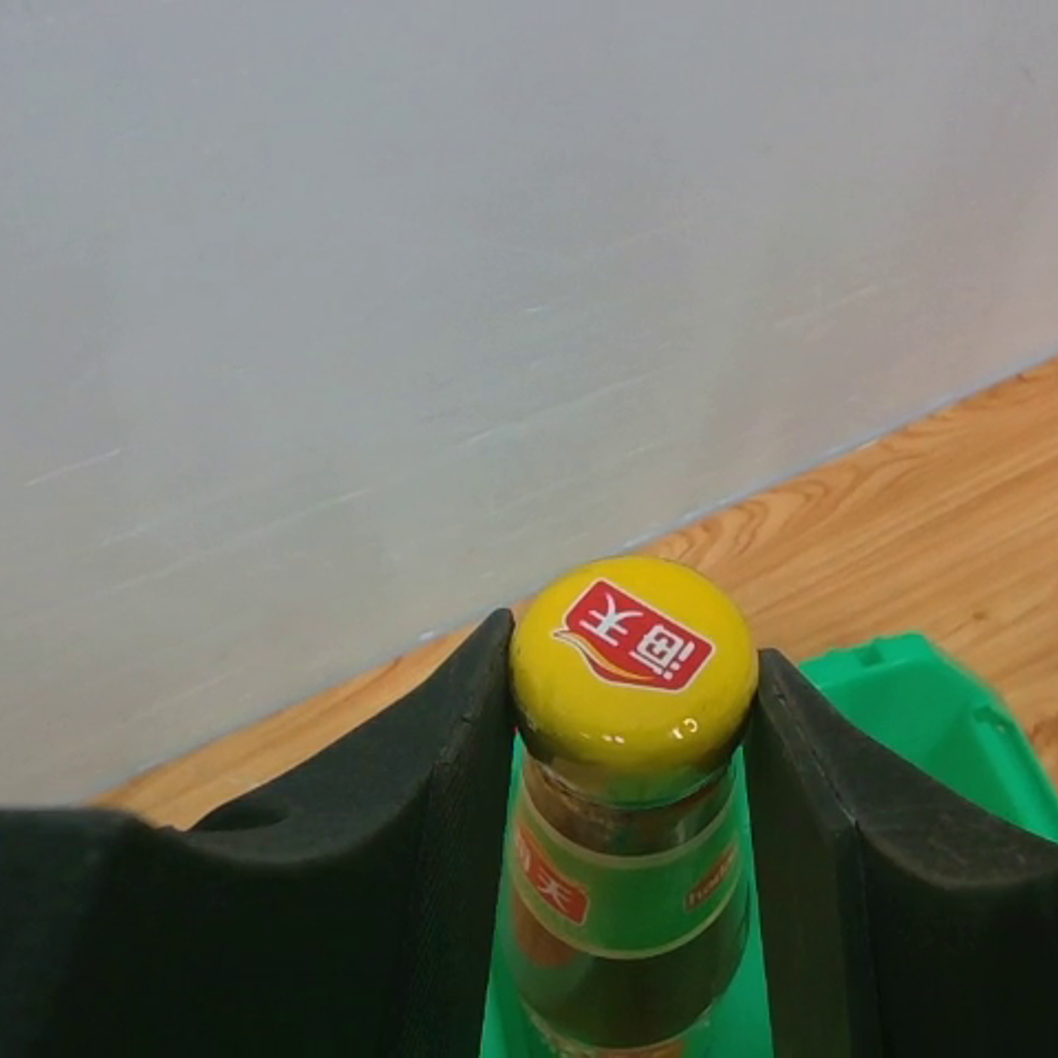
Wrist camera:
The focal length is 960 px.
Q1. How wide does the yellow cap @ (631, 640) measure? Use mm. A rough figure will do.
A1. 31

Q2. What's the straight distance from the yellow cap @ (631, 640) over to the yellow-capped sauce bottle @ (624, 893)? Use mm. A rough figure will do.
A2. 47

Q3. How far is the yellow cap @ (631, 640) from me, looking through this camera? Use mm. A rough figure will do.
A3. 123

